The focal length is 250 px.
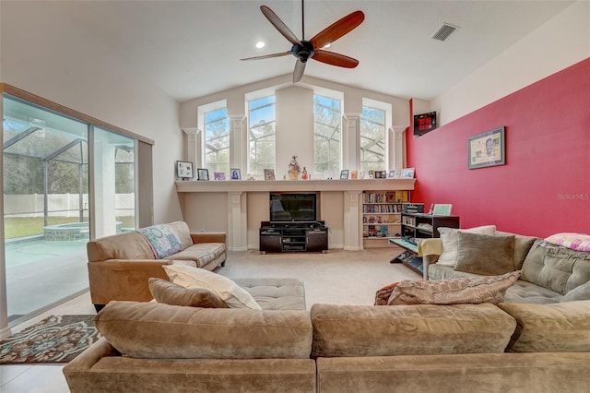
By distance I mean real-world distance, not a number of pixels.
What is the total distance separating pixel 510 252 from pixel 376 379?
2423mm

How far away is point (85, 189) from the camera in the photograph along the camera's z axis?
322cm

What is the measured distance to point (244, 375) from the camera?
2.78 feet

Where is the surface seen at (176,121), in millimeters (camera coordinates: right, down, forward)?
(-2530, -1604, 5375)

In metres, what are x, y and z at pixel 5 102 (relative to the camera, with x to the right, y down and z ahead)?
(-2.65, -0.86, 2.31)

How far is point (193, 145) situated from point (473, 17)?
17.3 feet

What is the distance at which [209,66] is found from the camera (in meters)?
4.38

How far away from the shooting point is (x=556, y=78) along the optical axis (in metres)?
2.56

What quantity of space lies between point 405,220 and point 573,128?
2.72m

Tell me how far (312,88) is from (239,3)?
8.93ft

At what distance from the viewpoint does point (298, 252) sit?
519 centimetres

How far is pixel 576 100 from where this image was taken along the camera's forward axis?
2.38 m

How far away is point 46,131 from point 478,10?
16.6ft

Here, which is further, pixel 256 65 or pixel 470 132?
pixel 256 65

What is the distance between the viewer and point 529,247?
2.40 m

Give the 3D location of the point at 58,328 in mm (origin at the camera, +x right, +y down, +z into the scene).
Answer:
(-2132, 1193, 2270)

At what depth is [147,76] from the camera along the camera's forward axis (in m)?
4.22

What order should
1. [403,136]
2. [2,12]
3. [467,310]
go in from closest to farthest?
[467,310], [2,12], [403,136]

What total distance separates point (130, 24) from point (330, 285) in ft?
13.7

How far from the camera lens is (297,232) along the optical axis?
5223mm

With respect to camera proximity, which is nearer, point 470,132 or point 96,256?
point 96,256

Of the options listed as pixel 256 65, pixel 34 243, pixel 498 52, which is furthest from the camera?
pixel 256 65

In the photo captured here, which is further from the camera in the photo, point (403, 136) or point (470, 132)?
point (403, 136)
